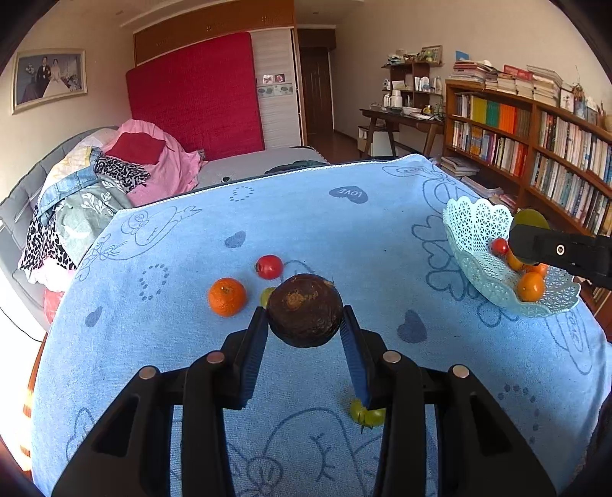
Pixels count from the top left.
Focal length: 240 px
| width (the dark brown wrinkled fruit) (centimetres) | 3.7 |
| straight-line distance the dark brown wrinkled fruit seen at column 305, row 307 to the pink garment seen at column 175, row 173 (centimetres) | 170.0 |
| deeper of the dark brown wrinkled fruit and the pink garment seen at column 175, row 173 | pink garment |
